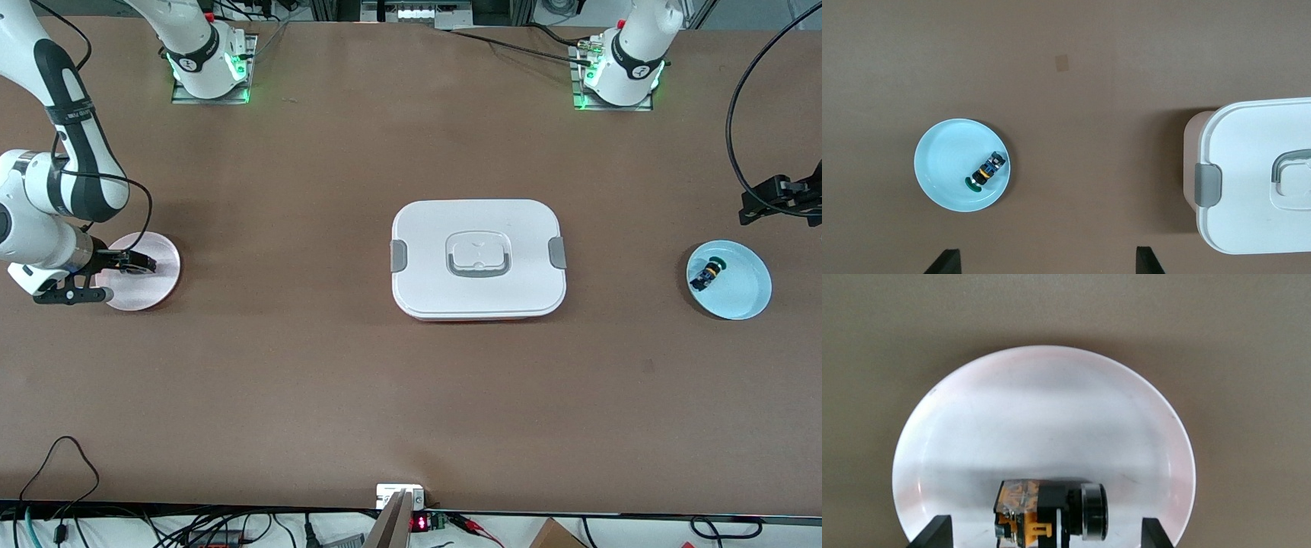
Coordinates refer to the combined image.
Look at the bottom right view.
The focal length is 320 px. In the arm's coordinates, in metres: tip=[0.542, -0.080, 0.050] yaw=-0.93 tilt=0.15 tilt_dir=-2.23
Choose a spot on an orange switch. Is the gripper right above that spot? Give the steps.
Orange switch: pixel (1049, 516)
Spot straight below the gripper: (1050, 499)
Offset right in the image ≈ 0.000 m
Offset up in the image ≈ -0.007 m
Image right, in the arm's axes = (cos(yaw), sin(yaw)) = (cos(-0.93), sin(-0.93)) = (0.598, -0.802)
Image up, in the arm's axes = (-sin(yaw), cos(yaw)) = (0.802, 0.598)
Move = offset right · image right + offset up · image up = 0.000 · (0.598, -0.802) + (-0.007) · (0.802, 0.598) = (-0.006, -0.004) m
Goal = tip + move = (0.542, -0.080) + (-0.006, -0.004) = (0.536, -0.084) m
Distance to move = √((-0.006)² + (-0.004)²) = 0.007 m
Lined up (within 0.02 m)? 0.007 < 0.02, so yes
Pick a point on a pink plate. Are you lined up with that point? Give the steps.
Pink plate: pixel (1044, 407)
Spot straight below the gripper: (1050, 499)
Offset right in the image ≈ -0.002 m
Offset up in the image ≈ 0.049 m
Image right, in the arm's axes = (cos(yaw), sin(yaw)) = (cos(-0.93), sin(-0.93)) = (0.598, -0.802)
Image up, in the arm's axes = (-sin(yaw), cos(yaw)) = (0.802, 0.598)
Move = offset right · image right + offset up · image up = -0.002 · (0.598, -0.802) + 0.049 · (0.802, 0.598) = (0.038, 0.031) m
Goal = tip + move = (0.542, -0.080) + (0.038, 0.031) = (0.580, -0.049) m
Distance to move = √(0.038² + 0.031²) = 0.049 m
Lined up (within 0.02 m)? 0.049 ≥ 0.02, so no
